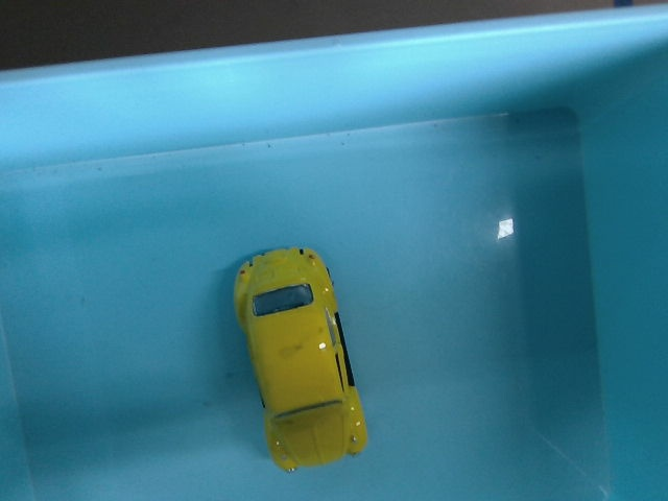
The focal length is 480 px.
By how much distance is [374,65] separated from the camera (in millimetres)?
152

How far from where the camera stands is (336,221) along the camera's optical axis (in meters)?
0.23

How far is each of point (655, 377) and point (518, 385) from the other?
0.06m

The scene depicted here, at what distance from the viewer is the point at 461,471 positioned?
23.9 cm

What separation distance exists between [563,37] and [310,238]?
0.13m

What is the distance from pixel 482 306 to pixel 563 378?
0.06 m

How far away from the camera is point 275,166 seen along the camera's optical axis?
0.22 m

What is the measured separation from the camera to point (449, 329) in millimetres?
233

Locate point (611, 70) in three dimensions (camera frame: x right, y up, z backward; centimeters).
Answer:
(10.8, 7.0, -18.7)

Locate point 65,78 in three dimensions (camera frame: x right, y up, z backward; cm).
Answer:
(-7.4, 4.7, -13.1)

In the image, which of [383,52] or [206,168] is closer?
[383,52]

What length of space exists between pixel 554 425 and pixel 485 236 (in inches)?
4.03

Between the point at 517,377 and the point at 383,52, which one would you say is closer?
the point at 383,52

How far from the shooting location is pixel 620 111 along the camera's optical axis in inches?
8.25

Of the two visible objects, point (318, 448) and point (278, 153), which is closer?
point (318, 448)

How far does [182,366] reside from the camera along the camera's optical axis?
0.23 meters

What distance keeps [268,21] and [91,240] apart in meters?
0.13

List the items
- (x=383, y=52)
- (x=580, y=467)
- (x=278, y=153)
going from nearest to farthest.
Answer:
(x=383, y=52)
(x=278, y=153)
(x=580, y=467)

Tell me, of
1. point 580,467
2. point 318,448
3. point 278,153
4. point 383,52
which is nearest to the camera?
point 383,52

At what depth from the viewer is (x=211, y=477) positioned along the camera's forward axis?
0.23m

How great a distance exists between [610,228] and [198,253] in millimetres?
193

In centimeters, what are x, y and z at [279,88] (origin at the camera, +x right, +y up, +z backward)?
(-1.8, 5.4, -16.1)

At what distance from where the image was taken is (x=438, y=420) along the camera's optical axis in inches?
9.32
